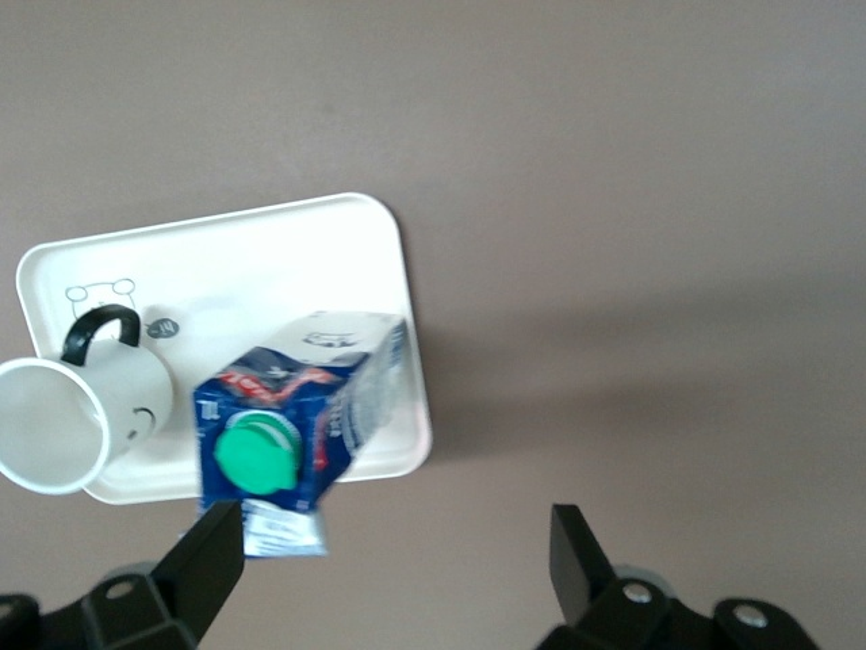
1. Does the white cup at (73, 413) lie to the left of the gripper?
Yes
2. To back off from the tray at (211, 283), should the gripper slide right or left?
Right
3. Measured from the tray at (211, 283), is the white cup at (73, 413) up or down in the camera frame?
Down
4. i'm wondering: would 380 mm forward leave the fingertips short of the tray at (211, 283)?
No
5. Quick check: if the gripper pushes 400 mm straight ahead, do the fingertips stop short of the white cup at (73, 413)?
No
